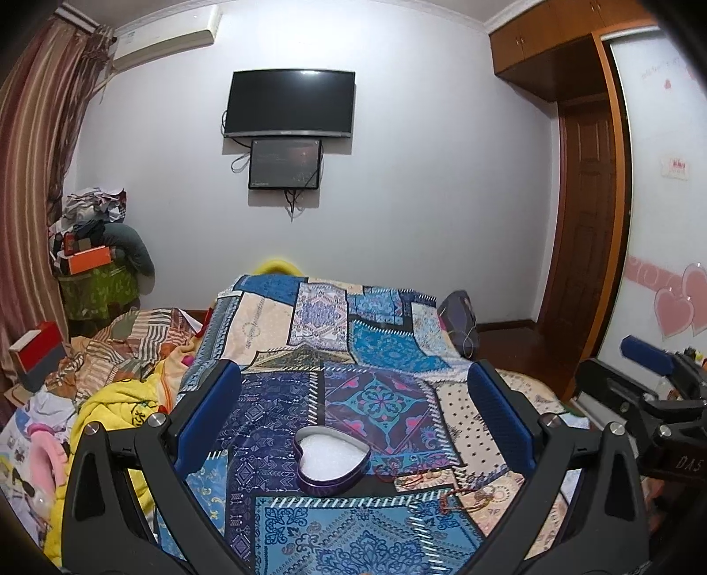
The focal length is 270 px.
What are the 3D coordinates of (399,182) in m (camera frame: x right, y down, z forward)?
(0.272, -0.630, 1.579)

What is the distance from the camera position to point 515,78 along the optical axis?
52.97 inches

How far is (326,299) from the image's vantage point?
913mm

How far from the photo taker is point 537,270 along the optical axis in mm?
1968

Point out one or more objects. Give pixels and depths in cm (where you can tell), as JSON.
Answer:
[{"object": "blue patchwork-print cloth", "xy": [379, 354]}, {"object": "beaded reddish-brown strand", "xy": [459, 497]}, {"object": "dark flat television", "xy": [290, 103], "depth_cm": 126.7}]

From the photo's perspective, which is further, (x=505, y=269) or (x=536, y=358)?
(x=505, y=269)

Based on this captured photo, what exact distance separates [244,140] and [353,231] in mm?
877

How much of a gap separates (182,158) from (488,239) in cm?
215.3

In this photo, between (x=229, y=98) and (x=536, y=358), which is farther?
(x=536, y=358)

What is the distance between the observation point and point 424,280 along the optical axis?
5.927ft

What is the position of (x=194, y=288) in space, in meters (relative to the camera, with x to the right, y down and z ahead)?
(-1.040, 0.019, 1.545)

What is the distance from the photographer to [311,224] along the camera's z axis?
157.3 centimetres

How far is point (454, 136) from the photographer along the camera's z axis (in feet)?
5.03

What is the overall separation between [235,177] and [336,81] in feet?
2.72

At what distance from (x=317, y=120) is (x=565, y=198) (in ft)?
6.46

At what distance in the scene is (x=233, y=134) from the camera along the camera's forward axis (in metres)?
1.26

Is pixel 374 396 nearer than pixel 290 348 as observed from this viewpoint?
Yes

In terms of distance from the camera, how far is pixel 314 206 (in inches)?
60.73
